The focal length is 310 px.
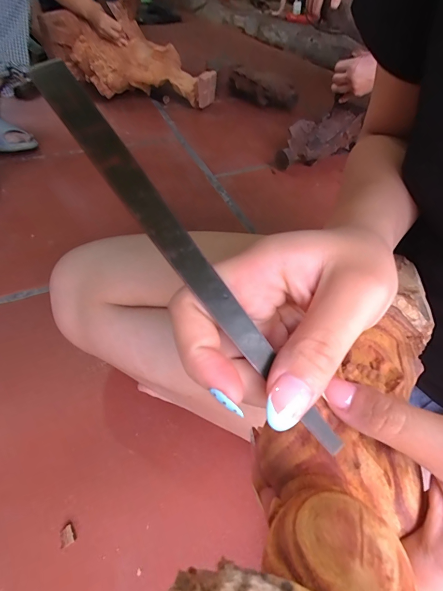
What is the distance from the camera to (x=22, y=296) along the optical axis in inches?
20.06

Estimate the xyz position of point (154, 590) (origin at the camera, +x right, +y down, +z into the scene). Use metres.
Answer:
(-0.062, 0.272, 0.282)

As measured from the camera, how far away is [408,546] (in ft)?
0.36

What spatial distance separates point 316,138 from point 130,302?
2.398ft

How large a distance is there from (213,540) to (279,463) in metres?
0.26

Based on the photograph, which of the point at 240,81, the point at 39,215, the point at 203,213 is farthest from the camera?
the point at 240,81

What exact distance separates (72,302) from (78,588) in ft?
0.87

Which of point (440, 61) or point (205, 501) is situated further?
point (205, 501)

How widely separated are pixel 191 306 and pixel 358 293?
0.210ft

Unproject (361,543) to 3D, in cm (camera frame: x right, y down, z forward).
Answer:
(3.7, 6.6, 8.1)

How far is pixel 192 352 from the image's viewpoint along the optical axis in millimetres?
110

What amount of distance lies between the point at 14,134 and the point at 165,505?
3.049ft

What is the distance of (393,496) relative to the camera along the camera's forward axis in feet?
0.38

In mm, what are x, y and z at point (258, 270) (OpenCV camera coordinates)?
(15, -10, 123)

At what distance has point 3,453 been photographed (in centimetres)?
35.5

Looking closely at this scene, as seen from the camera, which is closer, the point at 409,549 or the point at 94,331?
the point at 409,549

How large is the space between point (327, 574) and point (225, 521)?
11.50 inches

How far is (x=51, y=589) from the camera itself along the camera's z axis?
0.28 meters

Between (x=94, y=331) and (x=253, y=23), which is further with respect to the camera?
(x=253, y=23)

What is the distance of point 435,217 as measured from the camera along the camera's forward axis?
0.22m

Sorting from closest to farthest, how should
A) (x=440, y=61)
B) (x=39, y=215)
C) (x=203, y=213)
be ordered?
(x=440, y=61) → (x=39, y=215) → (x=203, y=213)

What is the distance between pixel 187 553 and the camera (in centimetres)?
30.0

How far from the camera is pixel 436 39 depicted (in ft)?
0.62
